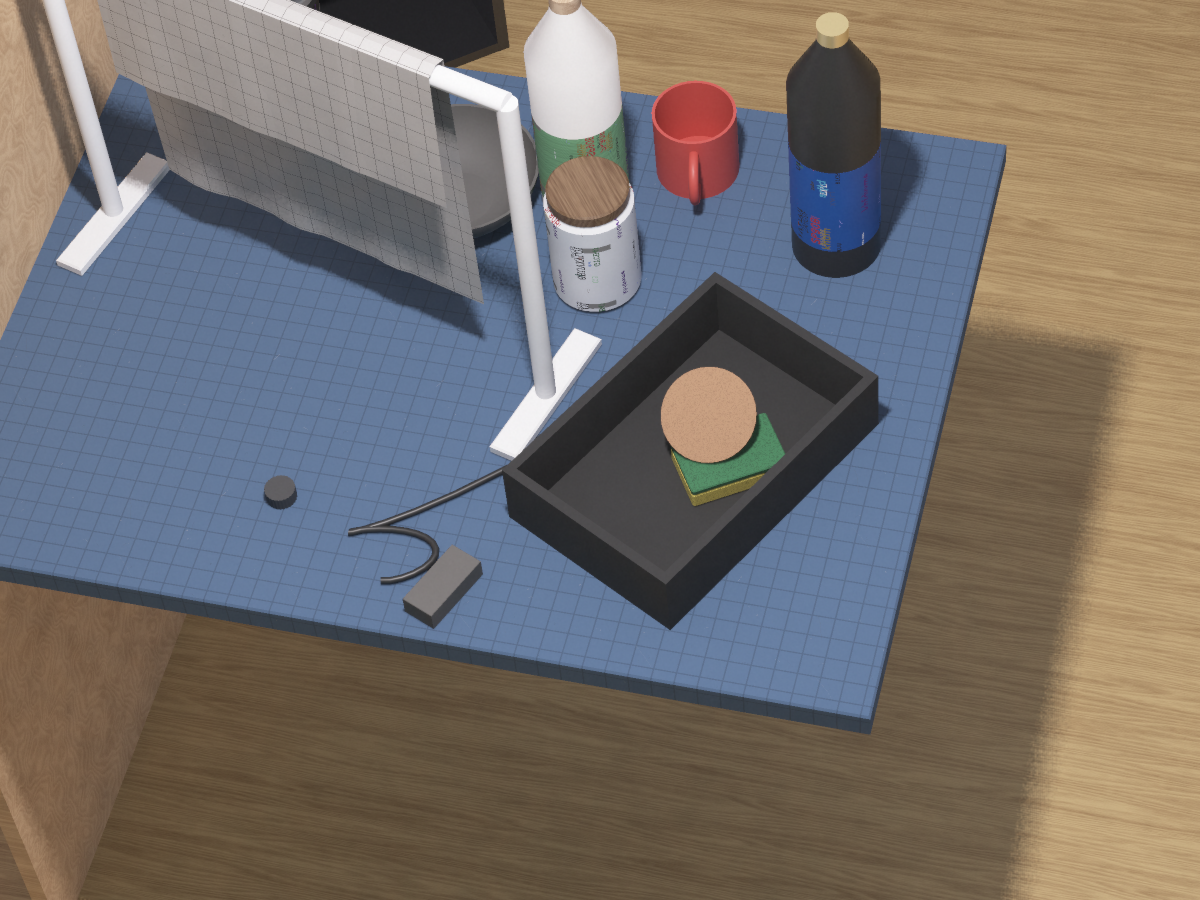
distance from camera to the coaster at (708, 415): 10.2 ft
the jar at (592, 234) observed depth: 10.3 ft
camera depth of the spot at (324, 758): 12.7 ft
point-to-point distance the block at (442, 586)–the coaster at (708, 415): 1.0 ft
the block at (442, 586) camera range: 10.0 ft
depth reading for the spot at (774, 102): 14.5 ft
